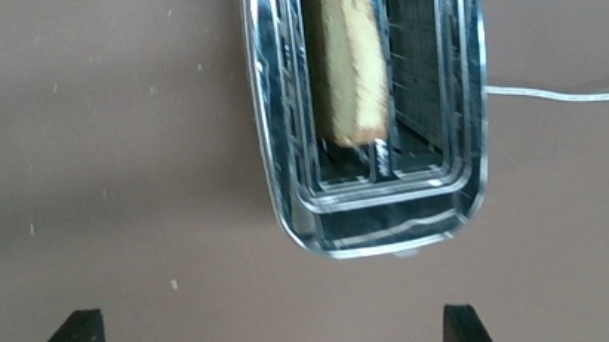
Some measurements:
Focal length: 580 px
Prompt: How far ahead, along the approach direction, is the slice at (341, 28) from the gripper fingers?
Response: 7.2 inches

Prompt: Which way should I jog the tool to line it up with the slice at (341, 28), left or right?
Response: right

